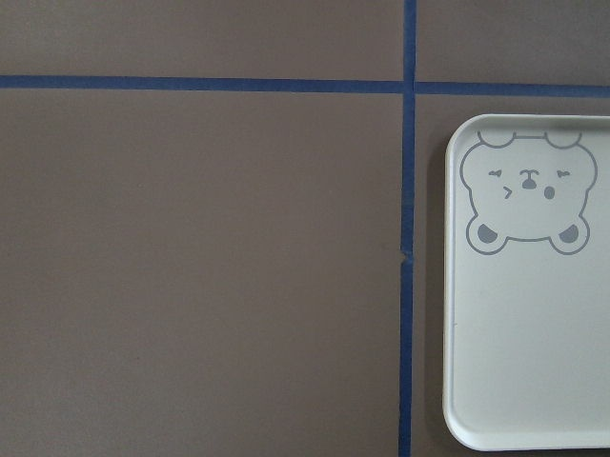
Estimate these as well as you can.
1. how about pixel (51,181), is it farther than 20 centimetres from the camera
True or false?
True
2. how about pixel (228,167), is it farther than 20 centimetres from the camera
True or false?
True
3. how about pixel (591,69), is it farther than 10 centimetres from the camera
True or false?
True
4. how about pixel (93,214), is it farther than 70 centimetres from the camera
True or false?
False
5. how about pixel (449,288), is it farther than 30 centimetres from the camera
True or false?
True
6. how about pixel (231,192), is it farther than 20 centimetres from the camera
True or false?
True
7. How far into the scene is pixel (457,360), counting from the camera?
35.5 centimetres
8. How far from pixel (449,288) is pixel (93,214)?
28.7 centimetres
